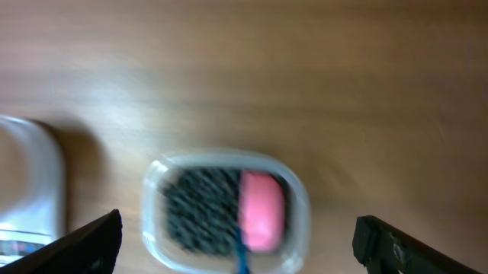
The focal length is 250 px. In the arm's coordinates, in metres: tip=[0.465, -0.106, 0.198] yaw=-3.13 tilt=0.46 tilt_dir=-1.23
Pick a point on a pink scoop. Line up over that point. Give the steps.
Pink scoop: at (261, 201)
Spot straight below the gripper: (266, 174)
Gap right in the image ≈ -0.002 m
Gap up in the image ≈ -0.021 m
Image right, in the arm's axes = (cos(yaw), sin(yaw)) = (cos(-3.13), sin(-3.13)) = (-1.000, -0.012)
Image up, in the arm's axes = (-sin(yaw), cos(yaw)) = (0.012, -1.000)
Move = gap right × image right + gap up × image up = -0.002 × (-1.000, -0.012) + (-0.021) × (0.012, -1.000) = (0.002, 0.021) m
Target = tip + move = (0.465, -0.106) + (0.002, 0.021) = (0.467, -0.085) m
Length of the move = √(0.002² + 0.021²) = 0.021 m
Lined up before moving (within 0.02 m)? 0.021 ≥ 0.02, so no
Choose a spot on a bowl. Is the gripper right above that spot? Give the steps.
Bowl: at (284, 262)
Spot straight below the gripper: (266, 174)
Gap right in the image ≈ 0.017 m
Gap up in the image ≈ -0.082 m
Image right, in the arm's axes = (cos(yaw), sin(yaw)) = (cos(-3.13), sin(-3.13)) = (-1.000, -0.012)
Image up, in the arm's axes = (-sin(yaw), cos(yaw)) = (0.012, -1.000)
Move = gap right × image right + gap up × image up = 0.017 × (-1.000, -0.012) + (-0.082) × (0.012, -1.000) = (-0.018, 0.082) m
Target = tip + move = (0.465, -0.106) + (-0.018, 0.082) = (0.447, -0.024) m
Length of the move = √((-0.018)² + 0.082²) = 0.084 m
Lined up (within 0.02 m)? 0.084 ≥ 0.02, so no
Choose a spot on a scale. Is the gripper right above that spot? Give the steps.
Scale: at (33, 191)
Spot straight below the gripper: (266, 174)
Gap right in the image ≈ -0.304 m
Gap up in the image ≈ -0.035 m
Image right, in the arm's axes = (cos(yaw), sin(yaw)) = (cos(-3.13), sin(-3.13)) = (-1.000, -0.012)
Image up, in the arm's axes = (-sin(yaw), cos(yaw)) = (0.012, -1.000)
Move = gap right × image right + gap up × image up = -0.304 × (-1.000, -0.012) + (-0.035) × (0.012, -1.000) = (0.304, 0.039) m
Target = tip + move = (0.465, -0.106) + (0.304, 0.039) = (0.769, -0.067) m
Length of the move = √(0.304² + 0.039²) = 0.306 m
Lined up (within 0.02 m)? 0.306 ≥ 0.02, so no
